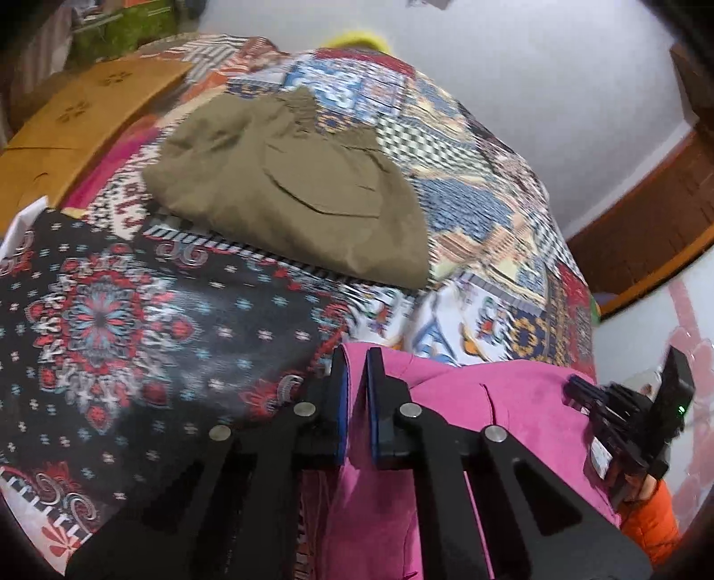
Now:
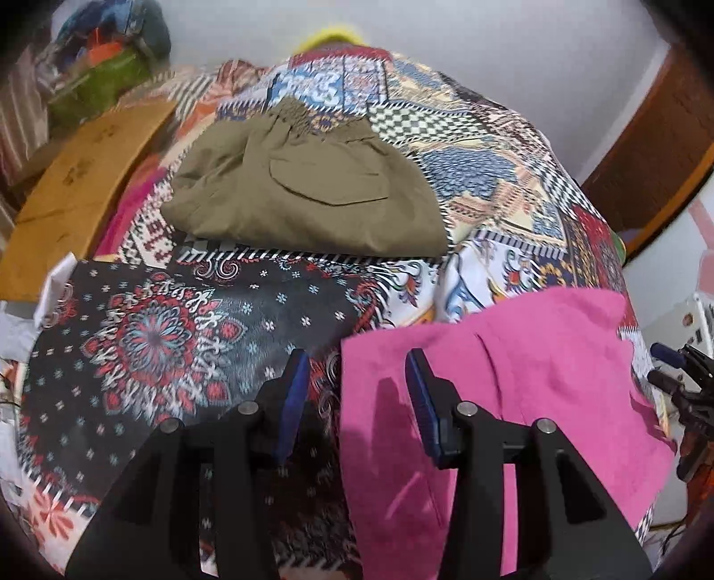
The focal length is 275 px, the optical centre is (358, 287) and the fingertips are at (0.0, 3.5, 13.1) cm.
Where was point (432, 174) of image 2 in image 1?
[428, 202]
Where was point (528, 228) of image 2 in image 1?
[512, 278]
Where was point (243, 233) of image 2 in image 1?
[219, 220]
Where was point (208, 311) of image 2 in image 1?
[162, 302]
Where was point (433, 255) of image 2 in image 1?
[410, 287]
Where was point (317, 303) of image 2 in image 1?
[279, 317]
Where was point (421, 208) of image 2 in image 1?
[410, 235]
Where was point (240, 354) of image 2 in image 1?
[188, 358]
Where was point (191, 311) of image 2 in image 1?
[143, 297]
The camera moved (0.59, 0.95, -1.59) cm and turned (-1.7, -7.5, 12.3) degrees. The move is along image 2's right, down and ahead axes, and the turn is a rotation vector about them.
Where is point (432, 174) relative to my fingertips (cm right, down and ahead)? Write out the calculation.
Same point in image 1: (428, 202)
Lens distortion: too large to triangulate
Depth by eye ≈ 31.3 cm
Right of the camera ≈ 9.2 cm
Down from the camera ≈ -14.1 cm
Offset = (right, down, depth) - fingertips = (9.2, -14.1, 31.3) - (0.0, 3.5, 13.1) = (9.2, -17.6, 18.2) cm
Is that point where the fingertips would close? no
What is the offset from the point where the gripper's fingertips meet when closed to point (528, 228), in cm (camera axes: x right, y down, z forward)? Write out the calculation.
Same point in image 1: (512, 278)
Lens distortion: too large to triangulate
Depth by eye ≈ 25.2 cm
Right of the camera ≈ 18.5 cm
Down from the camera ≈ -6.5 cm
Offset = (right, down, depth) - fingertips = (18.5, -6.5, 25.2) - (0.0, 3.5, 13.1) = (18.5, -10.0, 12.1) cm
Is that point where the fingertips would close? no
